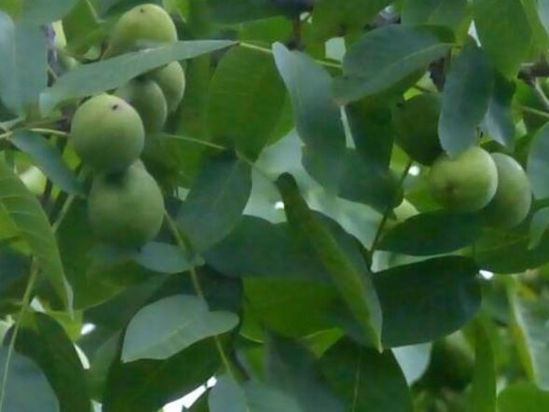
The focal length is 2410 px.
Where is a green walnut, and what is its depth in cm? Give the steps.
Pixel: (126, 207)
Edge pixels: (121, 247), (132, 164)
Apparent size = sqrt((132 - 121)**2 + (247 - 164)**2) = 84 px
True size ~ 4.8 cm
Depth = focal length * true size / apparent size = 2410 * 4.8 / 84 = 137.7 cm
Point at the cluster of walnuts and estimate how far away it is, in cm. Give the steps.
Pixel: (127, 133)
Edge pixels: (114, 245), (145, 5)
Apparent size = sqrt((145 - 114)**2 + (245 - 5)**2) = 242 px
True size ~ 14.1 cm
Depth = focal length * true size / apparent size = 2410 * 14.1 / 242 = 140.4 cm
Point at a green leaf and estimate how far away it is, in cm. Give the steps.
Pixel: (120, 70)
Edge pixels: (40, 98), (230, 42)
Apparent size = sqrt((230 - 40)**2 + (98 - 42)**2) = 198 px
True size ~ 11.3 cm
Depth = focal length * true size / apparent size = 2410 * 11.3 / 198 = 137.5 cm
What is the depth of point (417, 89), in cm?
149.0
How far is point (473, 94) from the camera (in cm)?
142.2
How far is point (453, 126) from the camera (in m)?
1.42
